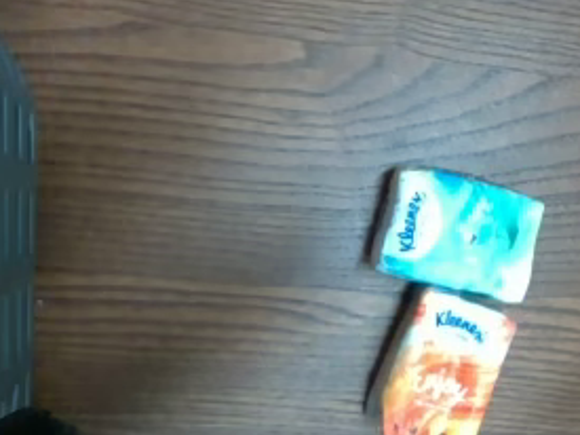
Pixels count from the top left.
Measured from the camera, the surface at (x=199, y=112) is 34.2 centimeters away.
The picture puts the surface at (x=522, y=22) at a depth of 34.8 centimeters.
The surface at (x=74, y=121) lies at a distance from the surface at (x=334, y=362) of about 17.0 centimeters.
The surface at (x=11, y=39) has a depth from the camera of 33.8 centimeters.
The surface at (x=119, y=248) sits 34.1 centimeters from the camera.
